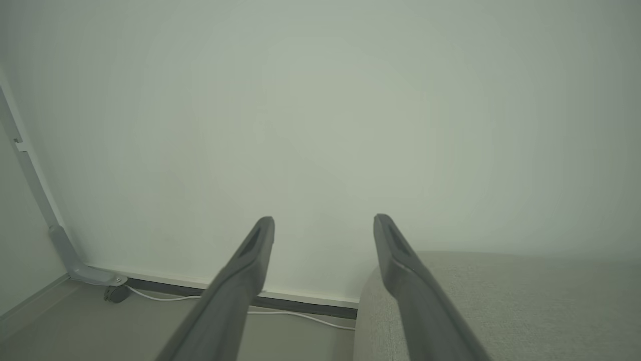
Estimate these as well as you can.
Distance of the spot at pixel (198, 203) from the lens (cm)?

From the viewpoint of this photo, the spot at pixel (198, 203) is 63.7cm away.

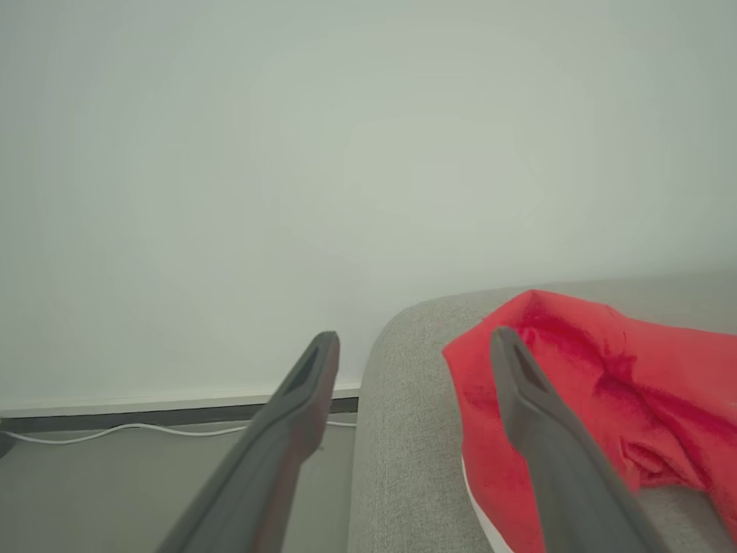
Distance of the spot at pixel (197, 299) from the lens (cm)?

From the viewpoint of this photo, the spot at pixel (197, 299) is 61.7cm away.

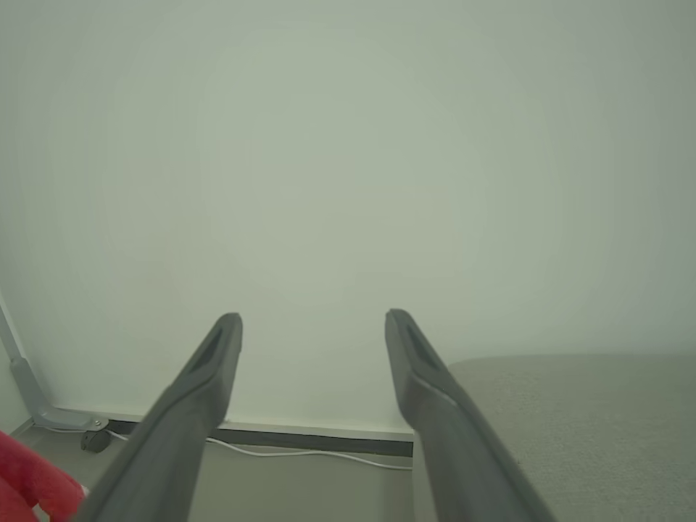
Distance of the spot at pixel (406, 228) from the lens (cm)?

From the viewpoint of this photo, the spot at pixel (406, 228) is 61.8cm away.

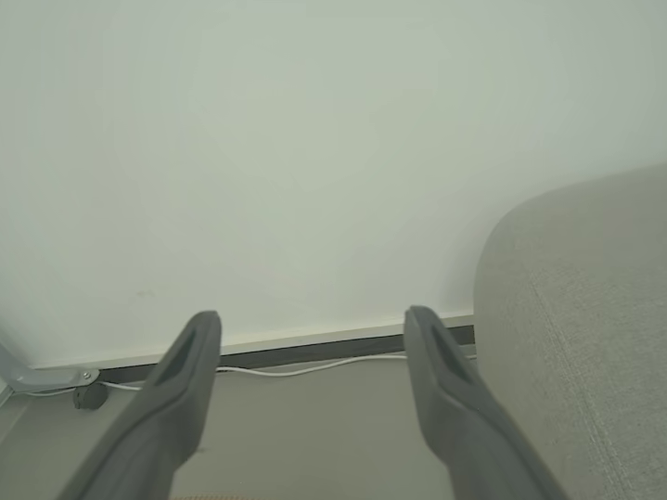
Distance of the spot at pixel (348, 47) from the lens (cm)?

From the viewpoint of this photo, the spot at pixel (348, 47) is 55.1cm away.

